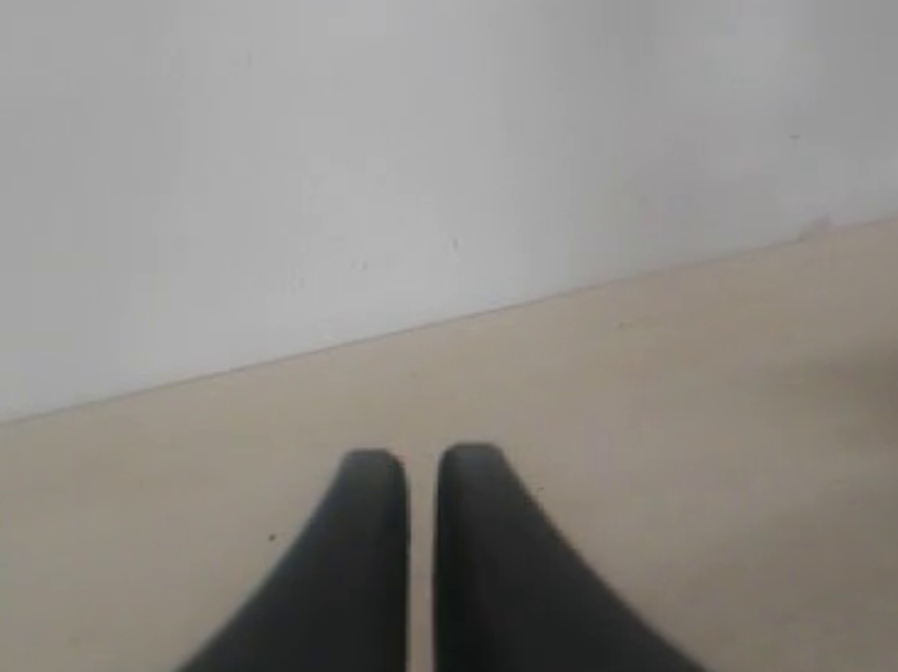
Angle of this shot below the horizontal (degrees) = 29
